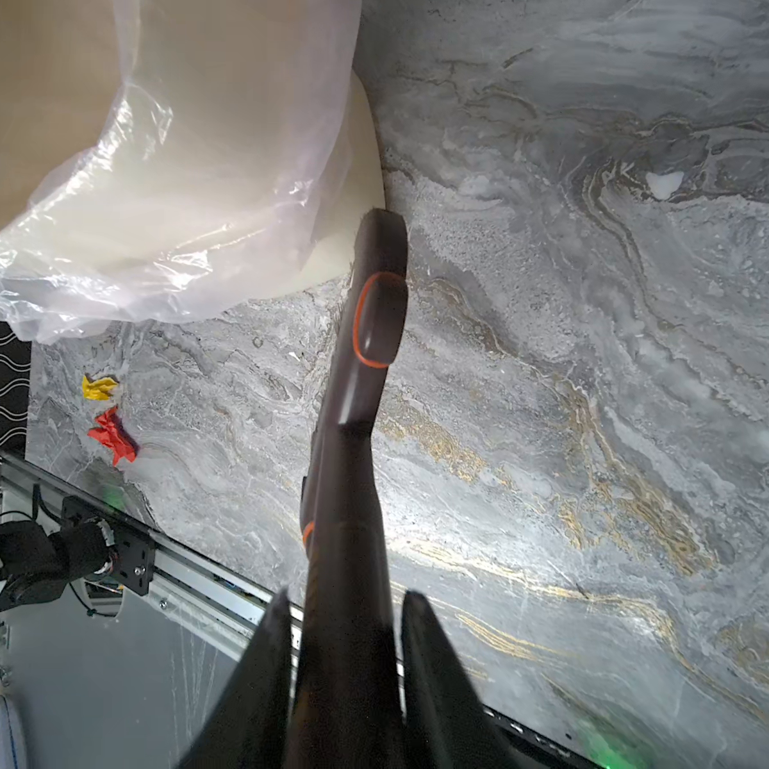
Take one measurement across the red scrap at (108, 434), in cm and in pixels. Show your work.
True size ≈ 7.0 cm
Edges: (99, 414), (120, 459)
Size in pixels = √((120 − 99)² + (459 − 414)²) = 50 px
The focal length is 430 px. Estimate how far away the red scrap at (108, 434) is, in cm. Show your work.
Depth = focal length × true size / size in pixels = 430 × 7.0 / 50 = 60.2 cm
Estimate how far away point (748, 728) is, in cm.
27.7
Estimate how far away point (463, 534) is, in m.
0.366
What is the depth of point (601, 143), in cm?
31.3
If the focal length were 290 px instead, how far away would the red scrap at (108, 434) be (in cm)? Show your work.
Depth = focal length × true size / size in pixels = 290 × 7.0 / 50 = 40.6 cm
